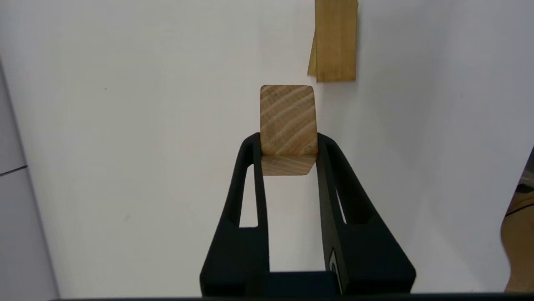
1. Looking at the triangular block at [288, 127], how wide is it, in millimeters?
~24 mm
2. how long is the thing, the triangular block at [288, 127]
Measure in millimeters.
~44 mm
3. Tell me how far into the scene the triangular block at [288, 127] sits, measured from the camera. Measure in millimeters.
~116 mm
